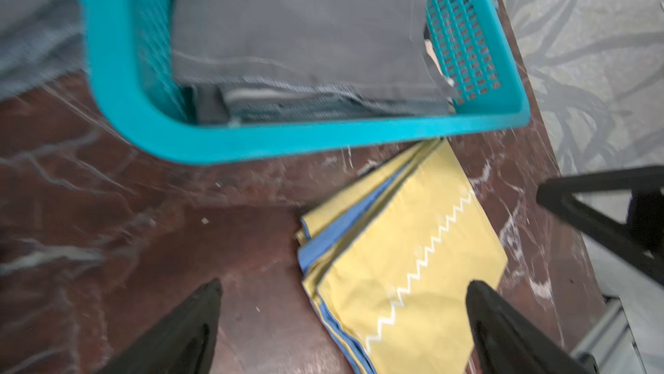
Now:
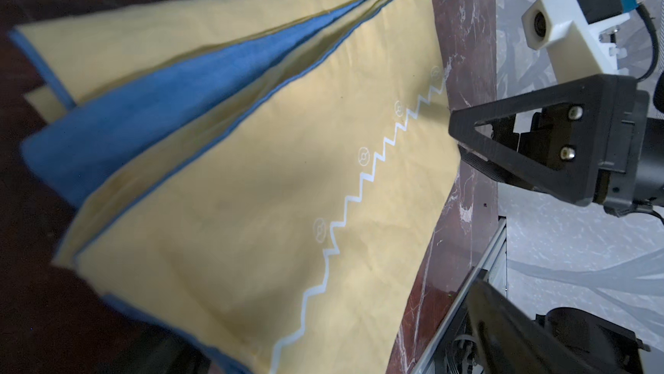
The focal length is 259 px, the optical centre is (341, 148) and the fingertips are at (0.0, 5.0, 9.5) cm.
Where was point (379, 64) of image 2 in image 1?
[421, 195]
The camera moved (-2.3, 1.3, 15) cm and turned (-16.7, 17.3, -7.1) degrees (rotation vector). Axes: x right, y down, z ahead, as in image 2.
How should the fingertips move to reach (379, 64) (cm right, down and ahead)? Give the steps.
In image 1: (421, 195)
Lens distortion: small, but non-square pixels can throw off triangulation
Depth by eye ≈ 16.7 cm
Right of the camera ≈ 2.4 cm
Down from the camera ≈ -5.1 cm
From the fingertips = (right, down, depth) − fingertips = (2.4, -5.1, 16.7) − (0.0, 5.0, 9.5) = (2.4, -10.1, 7.2) cm
If I closed now, would that point be between the fingertips? no
